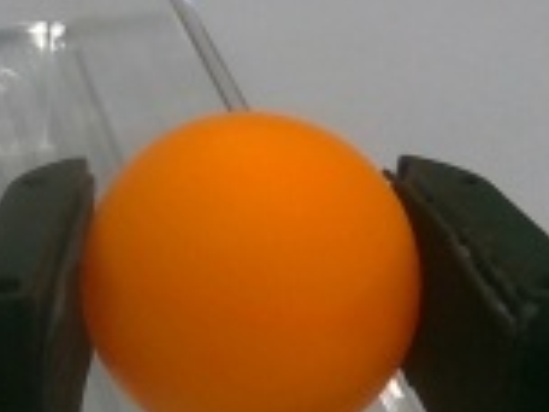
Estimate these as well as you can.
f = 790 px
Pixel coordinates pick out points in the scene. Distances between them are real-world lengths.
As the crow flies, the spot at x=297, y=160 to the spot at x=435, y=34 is 24.1 centimetres.
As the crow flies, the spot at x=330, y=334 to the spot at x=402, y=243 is 1.3 centimetres.
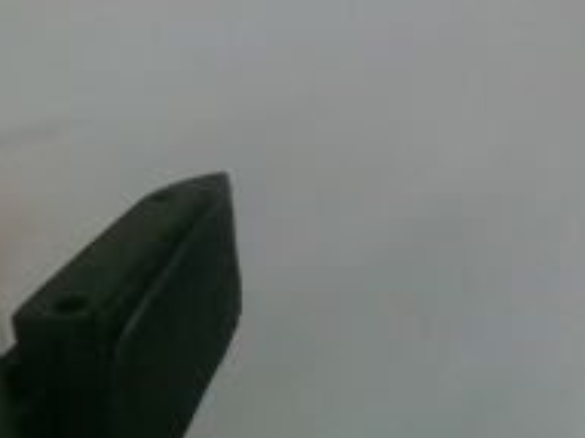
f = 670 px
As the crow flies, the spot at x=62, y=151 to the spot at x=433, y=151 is 12.7 centimetres.
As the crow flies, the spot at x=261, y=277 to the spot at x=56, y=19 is 14.1 centimetres.
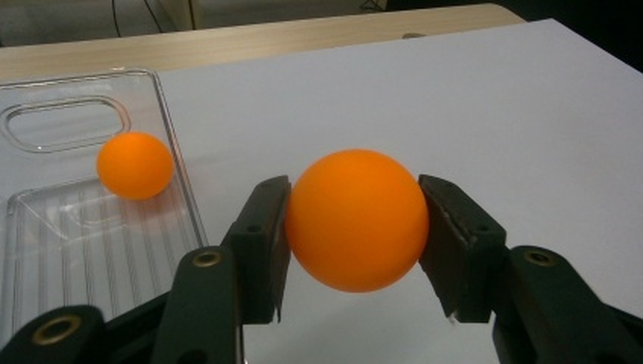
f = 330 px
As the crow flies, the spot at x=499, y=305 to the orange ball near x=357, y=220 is 3.5 centimetres.
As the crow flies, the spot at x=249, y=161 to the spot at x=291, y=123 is 5.4 centimetres.
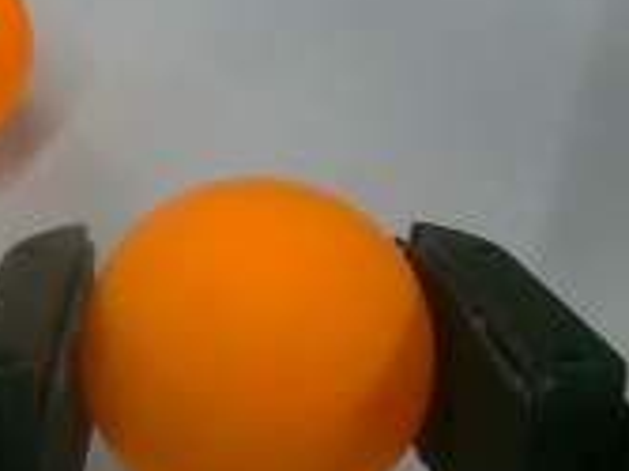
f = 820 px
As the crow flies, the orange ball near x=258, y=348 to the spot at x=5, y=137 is 11.4 centimetres.
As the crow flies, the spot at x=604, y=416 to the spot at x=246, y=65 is 14.4 centimetres.
